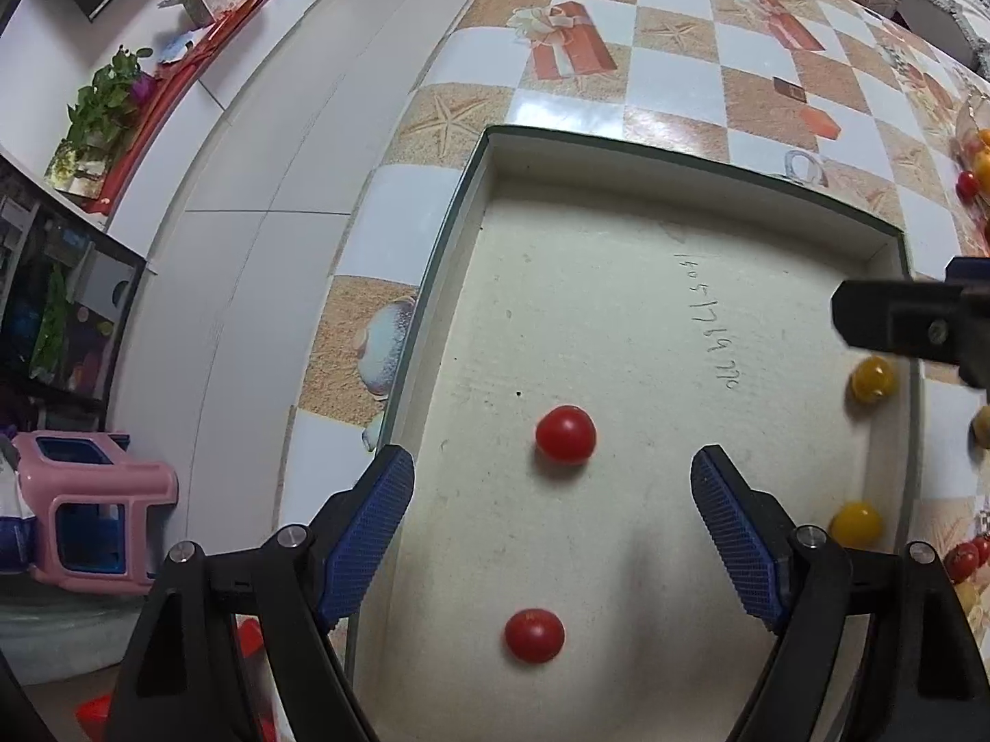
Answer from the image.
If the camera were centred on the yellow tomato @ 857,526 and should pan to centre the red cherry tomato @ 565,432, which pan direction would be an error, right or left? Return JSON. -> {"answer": "right"}
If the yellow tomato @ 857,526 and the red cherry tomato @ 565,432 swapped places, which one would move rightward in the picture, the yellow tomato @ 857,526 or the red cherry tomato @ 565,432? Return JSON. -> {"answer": "the red cherry tomato"}
